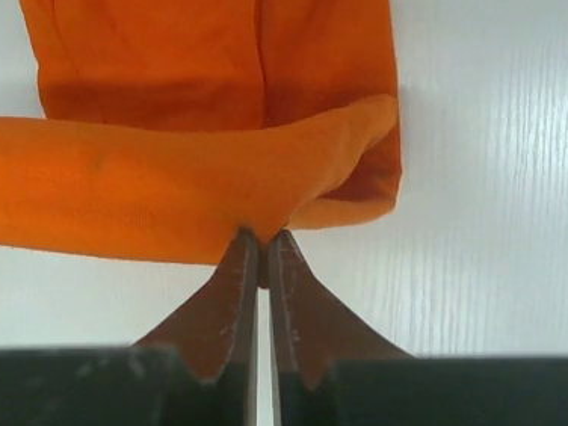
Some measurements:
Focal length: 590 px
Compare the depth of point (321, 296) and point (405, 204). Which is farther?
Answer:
point (405, 204)
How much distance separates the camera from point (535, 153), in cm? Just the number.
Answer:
29.9
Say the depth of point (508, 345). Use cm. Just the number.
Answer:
32.3
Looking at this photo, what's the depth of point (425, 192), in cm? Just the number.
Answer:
31.9
